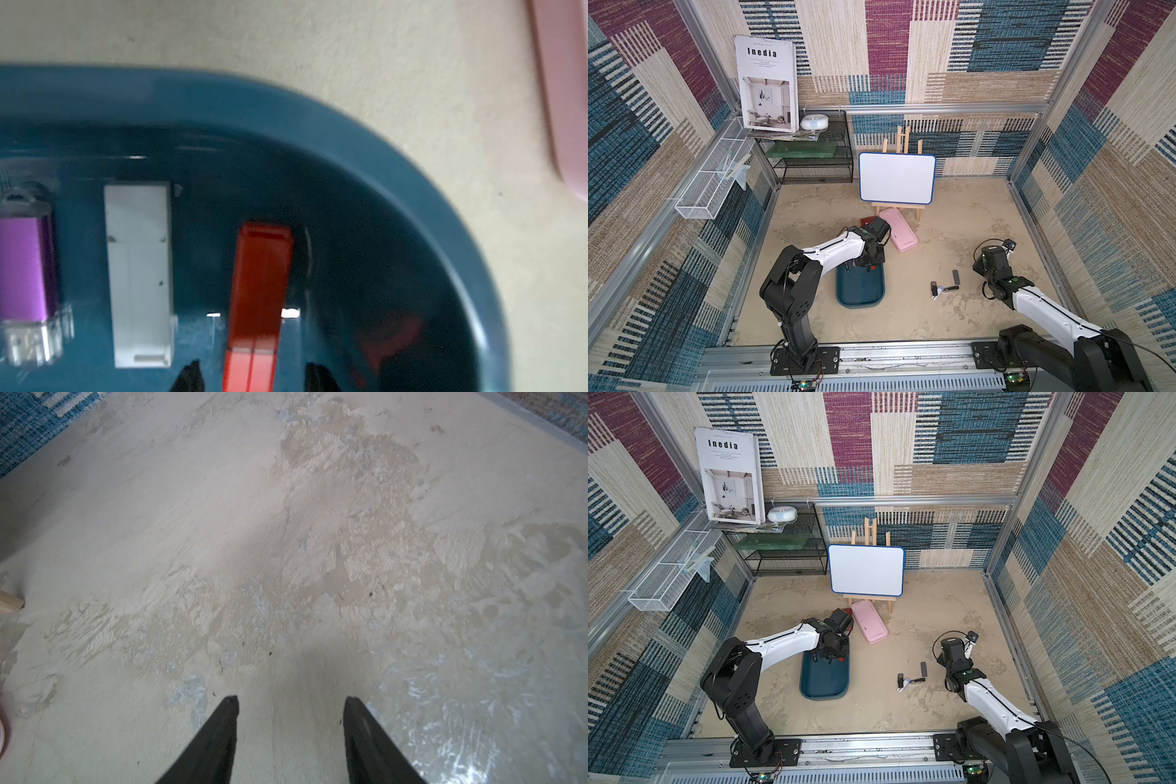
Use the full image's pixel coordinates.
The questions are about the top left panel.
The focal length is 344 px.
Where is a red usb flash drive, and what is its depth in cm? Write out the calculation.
Pixel: (260, 284)
Opposite edges: (230, 307), (281, 314)
Span in pixels = √((281 − 230)² + (314 − 307)²) = 51 px
True span ≈ 1.5 cm
Distance = focal length × true span ÷ span in pixels = 344 × 1.5 ÷ 51 = 10.1 cm
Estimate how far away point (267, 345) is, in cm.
10.5
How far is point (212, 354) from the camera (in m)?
0.113
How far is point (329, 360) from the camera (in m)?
0.106
